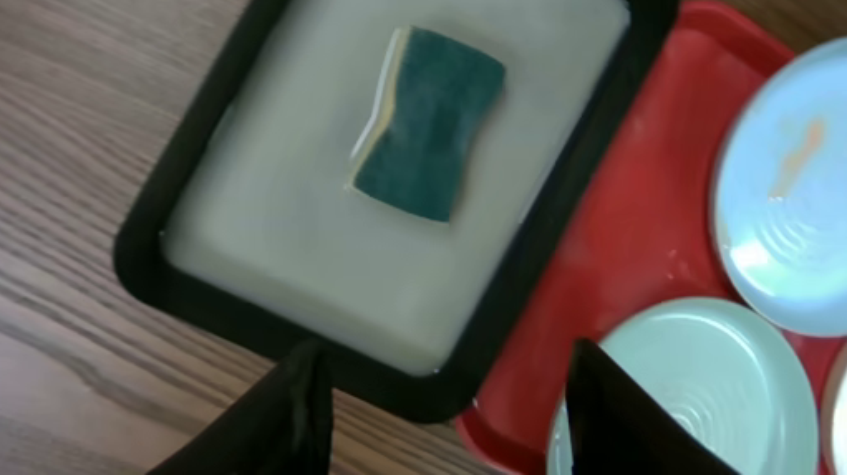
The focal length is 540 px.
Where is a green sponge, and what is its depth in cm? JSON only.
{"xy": [440, 88], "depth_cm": 26.8}
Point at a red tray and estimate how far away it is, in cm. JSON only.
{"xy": [635, 259], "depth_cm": 32.6}
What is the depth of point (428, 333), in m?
0.303
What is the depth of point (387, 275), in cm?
29.6
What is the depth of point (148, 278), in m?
0.252
